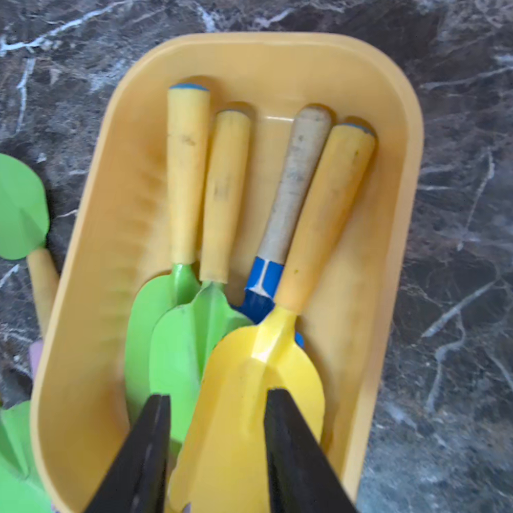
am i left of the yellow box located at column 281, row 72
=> yes
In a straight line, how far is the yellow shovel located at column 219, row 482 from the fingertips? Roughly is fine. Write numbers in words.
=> ten centimetres
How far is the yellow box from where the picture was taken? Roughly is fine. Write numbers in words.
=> nineteen centimetres
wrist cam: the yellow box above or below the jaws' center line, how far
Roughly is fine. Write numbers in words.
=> up: seven centimetres
